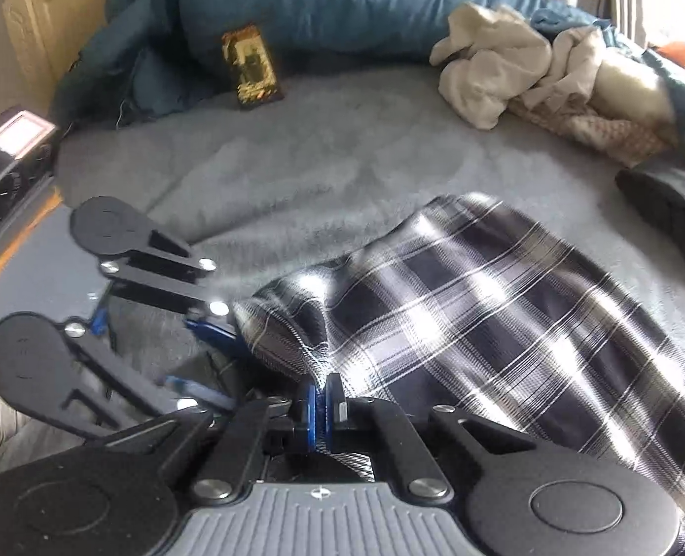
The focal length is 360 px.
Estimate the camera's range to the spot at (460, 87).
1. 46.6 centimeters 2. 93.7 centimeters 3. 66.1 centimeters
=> 1
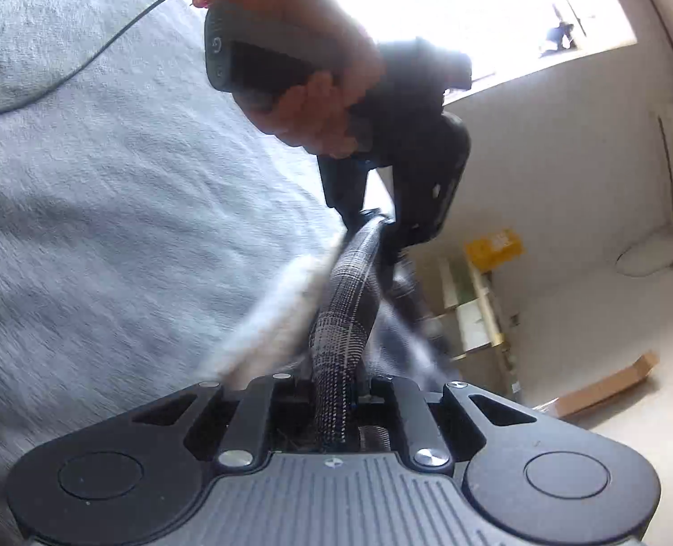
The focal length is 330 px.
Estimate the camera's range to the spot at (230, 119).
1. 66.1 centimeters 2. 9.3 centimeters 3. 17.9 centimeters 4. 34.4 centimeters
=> 4
